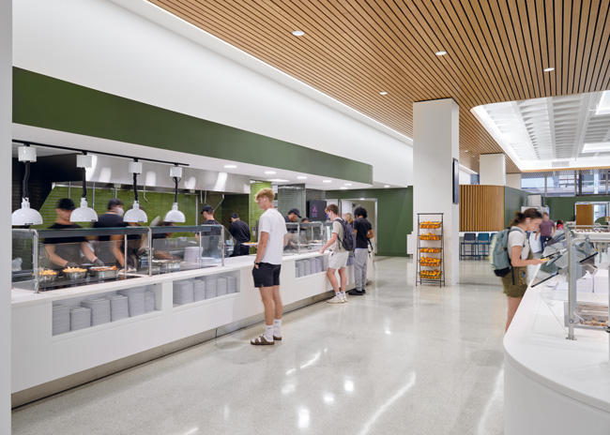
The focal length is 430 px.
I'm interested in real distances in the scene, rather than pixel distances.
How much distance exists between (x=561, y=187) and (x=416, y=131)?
17189 millimetres

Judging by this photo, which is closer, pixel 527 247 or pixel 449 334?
pixel 527 247

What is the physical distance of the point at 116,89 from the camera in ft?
16.4

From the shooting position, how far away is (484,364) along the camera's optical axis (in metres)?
4.11

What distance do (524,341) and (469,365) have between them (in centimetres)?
205

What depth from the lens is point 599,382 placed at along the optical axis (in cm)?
169

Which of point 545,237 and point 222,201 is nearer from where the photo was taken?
point 222,201

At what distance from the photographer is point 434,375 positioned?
12.5 feet

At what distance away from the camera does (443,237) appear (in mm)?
8812

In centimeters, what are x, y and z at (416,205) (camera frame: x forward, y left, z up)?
(913, -237, 25)

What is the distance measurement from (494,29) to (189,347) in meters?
5.45

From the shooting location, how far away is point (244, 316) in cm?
525

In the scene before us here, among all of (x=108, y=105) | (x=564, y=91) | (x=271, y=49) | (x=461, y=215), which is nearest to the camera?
(x=108, y=105)

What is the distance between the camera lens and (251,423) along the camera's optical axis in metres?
2.92

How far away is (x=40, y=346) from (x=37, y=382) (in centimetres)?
25

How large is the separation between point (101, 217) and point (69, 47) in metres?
1.90

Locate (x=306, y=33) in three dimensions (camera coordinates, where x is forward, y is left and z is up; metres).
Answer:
(5.68, -0.02, 2.44)

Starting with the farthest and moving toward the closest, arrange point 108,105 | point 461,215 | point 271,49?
1. point 461,215
2. point 271,49
3. point 108,105

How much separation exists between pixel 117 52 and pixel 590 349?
209 inches

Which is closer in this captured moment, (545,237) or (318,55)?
(318,55)

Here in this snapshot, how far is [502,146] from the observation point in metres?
14.8

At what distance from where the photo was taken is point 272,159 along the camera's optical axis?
6.84 metres

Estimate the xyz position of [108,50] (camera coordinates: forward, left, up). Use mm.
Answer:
(4918, 2257, 1923)
